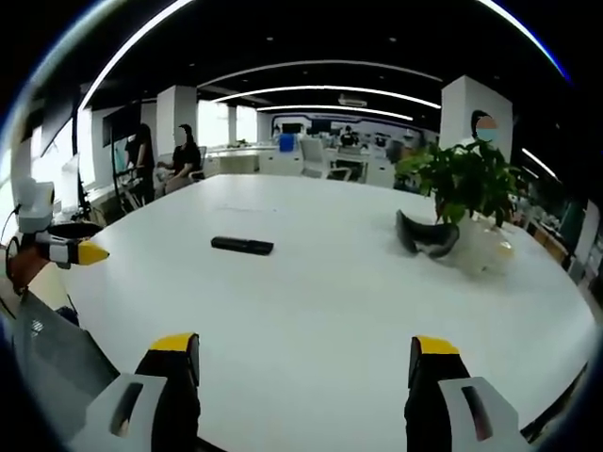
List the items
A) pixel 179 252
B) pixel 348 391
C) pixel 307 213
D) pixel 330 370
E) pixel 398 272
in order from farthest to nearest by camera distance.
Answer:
pixel 307 213 → pixel 179 252 → pixel 398 272 → pixel 330 370 → pixel 348 391

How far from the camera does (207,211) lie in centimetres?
62.7

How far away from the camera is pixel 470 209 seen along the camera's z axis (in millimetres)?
321

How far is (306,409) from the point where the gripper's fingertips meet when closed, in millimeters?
124

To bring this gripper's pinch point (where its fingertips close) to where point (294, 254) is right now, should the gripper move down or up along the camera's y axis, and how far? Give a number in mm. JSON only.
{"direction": "up", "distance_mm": 27}

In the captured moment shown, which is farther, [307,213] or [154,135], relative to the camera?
[154,135]

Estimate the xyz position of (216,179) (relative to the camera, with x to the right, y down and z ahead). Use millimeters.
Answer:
(-539, -385, 1114)

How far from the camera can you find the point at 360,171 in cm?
242.6

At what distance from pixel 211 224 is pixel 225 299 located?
0.32 meters

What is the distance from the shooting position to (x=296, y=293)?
31.7 centimetres

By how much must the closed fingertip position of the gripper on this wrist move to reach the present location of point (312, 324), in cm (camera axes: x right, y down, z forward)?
(0.2, 6.1, 13.4)

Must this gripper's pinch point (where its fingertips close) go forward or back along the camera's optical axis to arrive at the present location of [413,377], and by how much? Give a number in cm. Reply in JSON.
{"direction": "back", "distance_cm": 6.1}

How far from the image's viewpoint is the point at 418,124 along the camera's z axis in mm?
4044

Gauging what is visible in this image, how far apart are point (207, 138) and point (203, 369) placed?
5092mm

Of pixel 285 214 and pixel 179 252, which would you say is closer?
pixel 179 252

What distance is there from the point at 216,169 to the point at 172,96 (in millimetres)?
1737

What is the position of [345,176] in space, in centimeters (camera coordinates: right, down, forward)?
(46.5, -71.2, 207.5)

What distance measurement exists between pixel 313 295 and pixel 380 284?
0.12m

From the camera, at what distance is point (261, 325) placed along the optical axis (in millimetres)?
256

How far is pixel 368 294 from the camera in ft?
1.03

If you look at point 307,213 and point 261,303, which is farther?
point 307,213

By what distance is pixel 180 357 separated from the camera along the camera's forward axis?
0.07 m

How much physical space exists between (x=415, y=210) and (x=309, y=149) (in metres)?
1.57

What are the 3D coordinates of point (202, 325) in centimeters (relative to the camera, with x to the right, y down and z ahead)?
(-14.6, 12.2, 24.3)

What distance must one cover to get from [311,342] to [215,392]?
5.44 inches

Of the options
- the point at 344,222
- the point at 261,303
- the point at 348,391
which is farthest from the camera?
the point at 344,222

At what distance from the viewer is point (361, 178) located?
8.011ft
